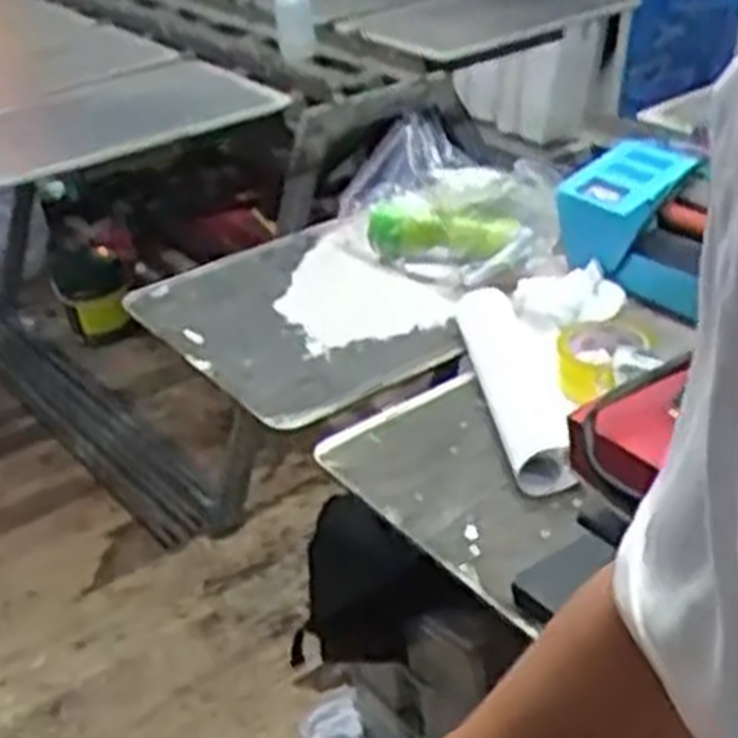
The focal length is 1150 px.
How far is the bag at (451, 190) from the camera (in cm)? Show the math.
Opposite edges: (337, 212), (558, 212)
Real size ~ 27.4 cm
Apparent size = 558 - 337 = 221 px
Depth = focal length * real size / apparent size = 1150 * 27.4 / 221 = 142.6 cm
